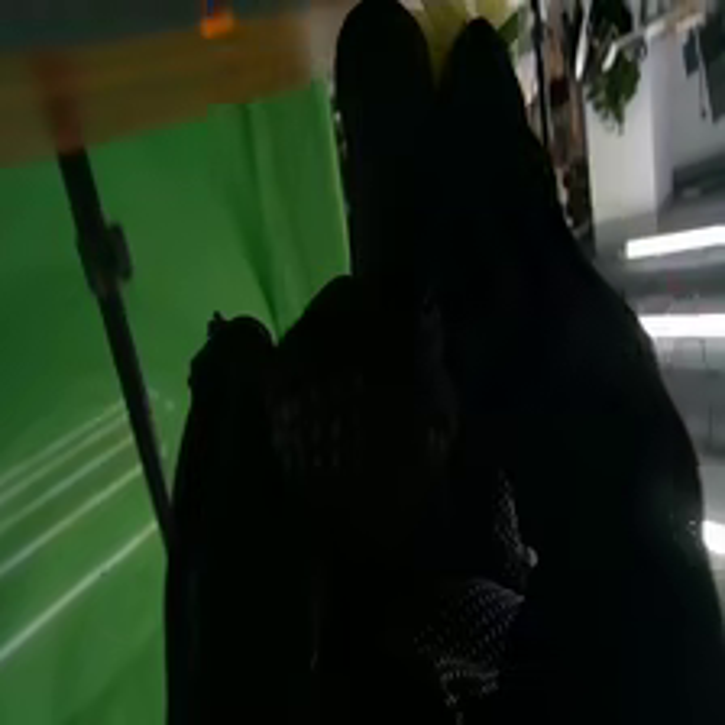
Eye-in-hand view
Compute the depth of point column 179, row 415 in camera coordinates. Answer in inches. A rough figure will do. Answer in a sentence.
The range from the camera to point column 179, row 415 is 45 inches.
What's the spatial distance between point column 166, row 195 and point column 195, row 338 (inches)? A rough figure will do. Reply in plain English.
Straight-line distance, point column 166, row 195 to point column 195, row 338: 10 inches.
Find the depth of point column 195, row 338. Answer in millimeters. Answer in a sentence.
From the viewpoint of this photo, point column 195, row 338 is 1157 millimeters away.
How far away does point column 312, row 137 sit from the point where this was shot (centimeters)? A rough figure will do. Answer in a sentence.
The z-distance from the camera to point column 312, row 137 is 140 centimeters.
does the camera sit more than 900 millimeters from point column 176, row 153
Yes.
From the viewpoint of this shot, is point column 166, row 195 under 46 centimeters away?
No.
